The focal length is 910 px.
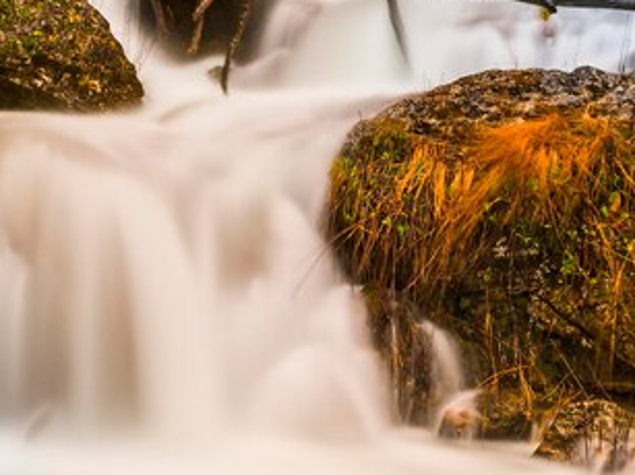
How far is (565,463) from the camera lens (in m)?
3.17

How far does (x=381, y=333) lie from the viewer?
3734mm

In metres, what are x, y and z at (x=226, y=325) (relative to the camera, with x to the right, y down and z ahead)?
(-0.39, 0.38, 3.88)

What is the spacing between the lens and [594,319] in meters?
3.63

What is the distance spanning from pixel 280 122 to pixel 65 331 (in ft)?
6.57

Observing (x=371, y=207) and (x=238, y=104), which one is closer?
(x=371, y=207)

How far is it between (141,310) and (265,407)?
694 millimetres

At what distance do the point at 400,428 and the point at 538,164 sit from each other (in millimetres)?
1188

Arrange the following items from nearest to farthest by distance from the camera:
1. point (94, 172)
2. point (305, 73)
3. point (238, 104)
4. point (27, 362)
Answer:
point (27, 362) → point (94, 172) → point (238, 104) → point (305, 73)

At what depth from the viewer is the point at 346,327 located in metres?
3.78

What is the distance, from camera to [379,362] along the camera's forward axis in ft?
12.1

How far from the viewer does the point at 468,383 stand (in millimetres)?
3670

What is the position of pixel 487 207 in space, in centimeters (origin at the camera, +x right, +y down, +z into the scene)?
(67, -12, 371)

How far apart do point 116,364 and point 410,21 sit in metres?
5.08

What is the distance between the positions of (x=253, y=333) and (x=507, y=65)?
4.41 meters

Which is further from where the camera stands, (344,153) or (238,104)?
(238,104)

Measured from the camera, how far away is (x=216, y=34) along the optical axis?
7.57 metres

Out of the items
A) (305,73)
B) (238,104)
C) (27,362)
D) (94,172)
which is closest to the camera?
(27,362)

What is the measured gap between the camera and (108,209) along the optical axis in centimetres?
409

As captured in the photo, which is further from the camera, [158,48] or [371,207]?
[158,48]

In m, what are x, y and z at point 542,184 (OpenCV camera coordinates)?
(0.88, -0.21, 3.69)

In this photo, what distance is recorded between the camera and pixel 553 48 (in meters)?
7.70

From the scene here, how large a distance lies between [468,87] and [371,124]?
55 centimetres
